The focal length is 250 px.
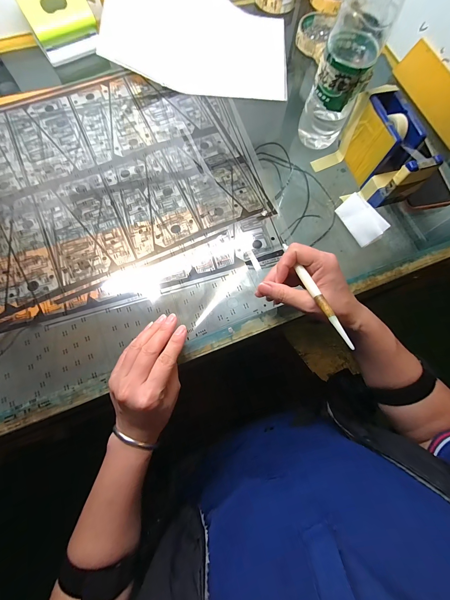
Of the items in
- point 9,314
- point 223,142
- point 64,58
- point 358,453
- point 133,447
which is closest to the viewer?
point 358,453

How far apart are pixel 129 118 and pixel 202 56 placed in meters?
0.175

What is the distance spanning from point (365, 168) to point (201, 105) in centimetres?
28.2

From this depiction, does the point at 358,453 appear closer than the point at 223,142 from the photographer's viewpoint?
Yes

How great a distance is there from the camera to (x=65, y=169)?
36.8cm

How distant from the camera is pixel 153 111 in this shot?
1.333 feet

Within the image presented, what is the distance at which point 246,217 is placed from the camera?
0.355 metres

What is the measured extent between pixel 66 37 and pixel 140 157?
0.272 metres

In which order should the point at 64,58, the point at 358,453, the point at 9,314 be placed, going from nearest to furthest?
the point at 358,453, the point at 9,314, the point at 64,58

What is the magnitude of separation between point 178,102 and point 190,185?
0.172 m

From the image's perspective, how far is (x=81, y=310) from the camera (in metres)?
0.309

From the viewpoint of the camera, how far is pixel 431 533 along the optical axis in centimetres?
16.5

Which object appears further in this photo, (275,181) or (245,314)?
(275,181)

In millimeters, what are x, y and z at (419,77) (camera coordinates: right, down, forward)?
(336, -385, 429)

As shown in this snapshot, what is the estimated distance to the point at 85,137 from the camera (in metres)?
0.386

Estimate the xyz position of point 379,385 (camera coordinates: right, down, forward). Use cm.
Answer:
(19.0, 10.5, 30.6)

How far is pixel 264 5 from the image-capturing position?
489 millimetres

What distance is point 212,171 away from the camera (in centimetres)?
37.1

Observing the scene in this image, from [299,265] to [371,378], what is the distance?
0.173m

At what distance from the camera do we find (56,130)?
388 mm

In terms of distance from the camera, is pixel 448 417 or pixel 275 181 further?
pixel 275 181

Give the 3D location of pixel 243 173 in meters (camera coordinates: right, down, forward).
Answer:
(0.029, -0.192, 0.377)

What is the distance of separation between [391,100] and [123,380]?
473mm
